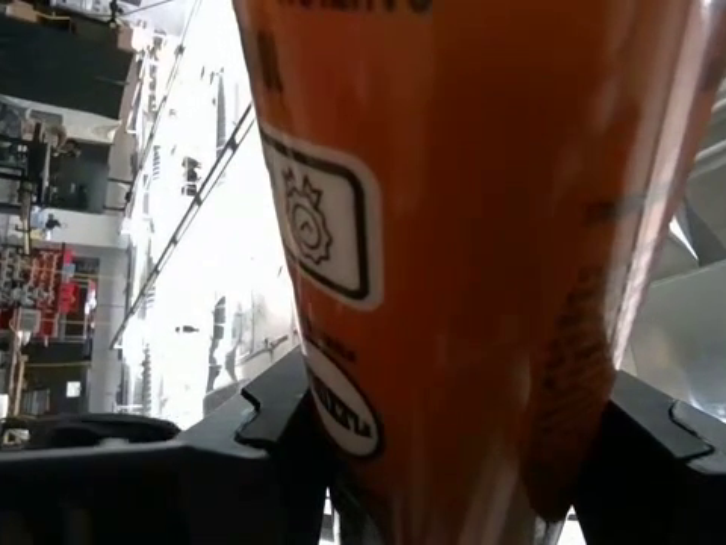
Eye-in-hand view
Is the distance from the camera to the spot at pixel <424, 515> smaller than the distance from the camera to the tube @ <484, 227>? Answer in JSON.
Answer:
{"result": false}
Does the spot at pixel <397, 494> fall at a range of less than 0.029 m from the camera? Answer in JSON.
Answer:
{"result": false}
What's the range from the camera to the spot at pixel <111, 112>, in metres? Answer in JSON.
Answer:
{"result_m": 4.870}
